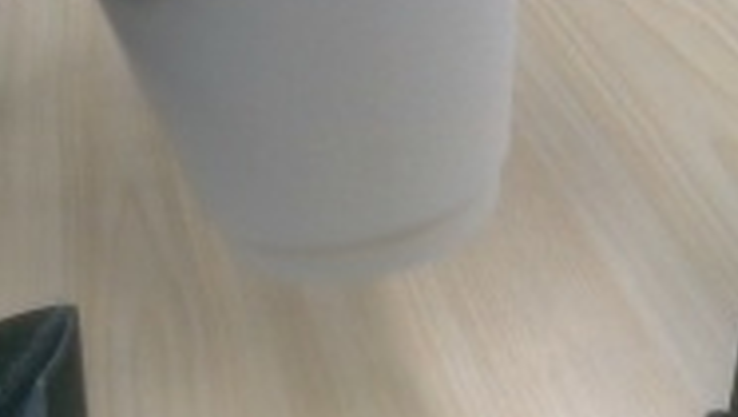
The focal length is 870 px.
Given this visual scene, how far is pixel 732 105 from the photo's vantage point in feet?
0.91

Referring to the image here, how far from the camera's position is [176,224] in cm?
25.5

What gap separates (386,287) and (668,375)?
0.07m

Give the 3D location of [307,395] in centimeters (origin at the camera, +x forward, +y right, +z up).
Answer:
(21.0, -1.5, -4.6)

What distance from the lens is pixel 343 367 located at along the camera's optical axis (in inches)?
8.49

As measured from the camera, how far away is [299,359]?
0.716ft

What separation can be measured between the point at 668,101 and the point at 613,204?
1.99 inches

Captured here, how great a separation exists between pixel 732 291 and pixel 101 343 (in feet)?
0.54

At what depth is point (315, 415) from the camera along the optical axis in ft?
0.68

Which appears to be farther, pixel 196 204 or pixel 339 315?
pixel 196 204

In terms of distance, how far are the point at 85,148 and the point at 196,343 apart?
0.09 meters

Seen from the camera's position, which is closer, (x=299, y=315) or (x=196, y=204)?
(x=299, y=315)

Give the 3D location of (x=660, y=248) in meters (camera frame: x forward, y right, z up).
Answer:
(0.238, 0.079, -0.011)

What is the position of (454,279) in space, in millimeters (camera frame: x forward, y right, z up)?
(234, 23, -20)

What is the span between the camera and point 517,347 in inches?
8.55

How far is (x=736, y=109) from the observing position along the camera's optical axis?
27.6cm

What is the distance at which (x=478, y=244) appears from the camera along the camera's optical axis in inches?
9.55

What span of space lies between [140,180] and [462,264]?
0.10 meters

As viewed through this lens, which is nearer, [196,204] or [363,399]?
[363,399]

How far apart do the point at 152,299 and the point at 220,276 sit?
20 mm

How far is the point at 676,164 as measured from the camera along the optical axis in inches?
10.23
